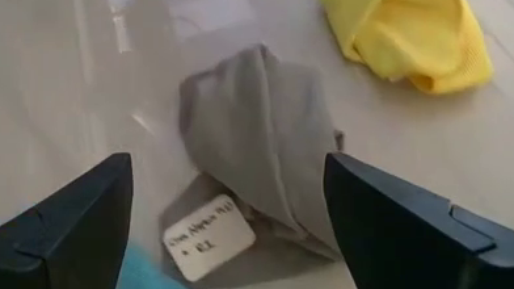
Prompt: Is the closest approach of the TCP's axis to the grey towel at (270, 155) within 0.032 meters? Answer yes or no.
Response: No.

Prompt: Tell me how much farther the gripper must advance to line up with the grey towel at (270, 155). Tell me briefly.
Response: Roughly 0.123 meters ahead of the tips.

